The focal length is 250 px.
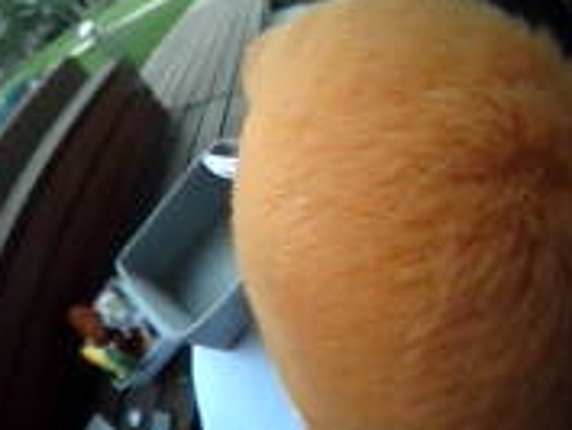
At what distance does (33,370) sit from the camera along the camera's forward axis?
515 millimetres

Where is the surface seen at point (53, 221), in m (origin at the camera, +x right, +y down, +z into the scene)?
(-0.860, 0.037, 0.668)

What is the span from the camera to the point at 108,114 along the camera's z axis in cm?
95.4

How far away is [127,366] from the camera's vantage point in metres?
0.595

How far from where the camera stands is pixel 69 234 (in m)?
0.734

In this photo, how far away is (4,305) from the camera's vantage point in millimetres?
452

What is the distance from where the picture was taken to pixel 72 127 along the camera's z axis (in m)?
0.766

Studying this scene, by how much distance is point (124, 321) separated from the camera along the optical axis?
660 mm

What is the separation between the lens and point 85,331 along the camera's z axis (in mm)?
600

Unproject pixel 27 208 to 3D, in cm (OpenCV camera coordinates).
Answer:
(-90.2, -1.4, 56.8)

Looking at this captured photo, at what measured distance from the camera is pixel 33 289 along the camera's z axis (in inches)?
22.38
